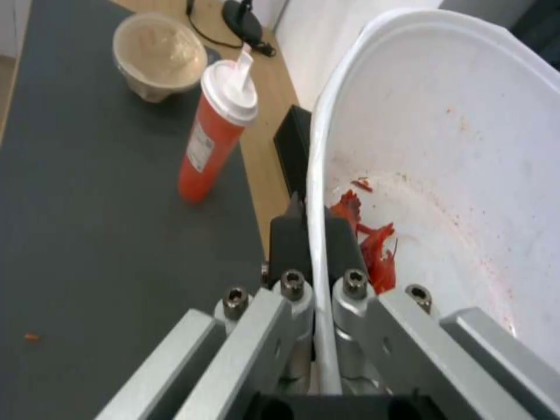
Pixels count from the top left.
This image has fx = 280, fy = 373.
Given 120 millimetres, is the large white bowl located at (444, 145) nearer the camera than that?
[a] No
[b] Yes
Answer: [a]
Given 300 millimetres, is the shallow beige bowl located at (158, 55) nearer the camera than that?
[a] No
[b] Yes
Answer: [a]
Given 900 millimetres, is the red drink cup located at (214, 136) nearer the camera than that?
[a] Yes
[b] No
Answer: [a]
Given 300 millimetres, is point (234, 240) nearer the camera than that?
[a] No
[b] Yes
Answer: [a]
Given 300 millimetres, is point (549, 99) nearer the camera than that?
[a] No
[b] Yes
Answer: [b]
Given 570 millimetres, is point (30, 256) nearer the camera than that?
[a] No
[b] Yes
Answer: [b]
